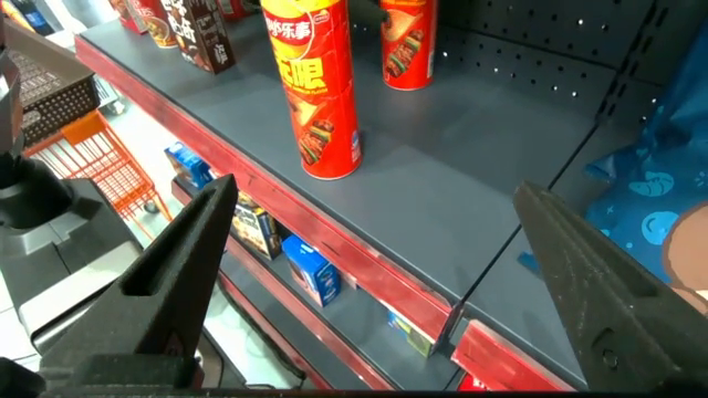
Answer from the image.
The 3D distance between the surface at (585, 103) and the surface at (168, 274) comes to four hundred seventy-eight millimetres.
The 3D distance between the surface at (507, 73) and the surface at (435, 311) comes to three hundred twenty-eight millimetres.
The 3D distance between the surface at (368, 180) and the surface at (613, 153) comes to two hundred forty-two millimetres.
The range from the camera to the surface at (585, 103) is four hundred nineteen millimetres.
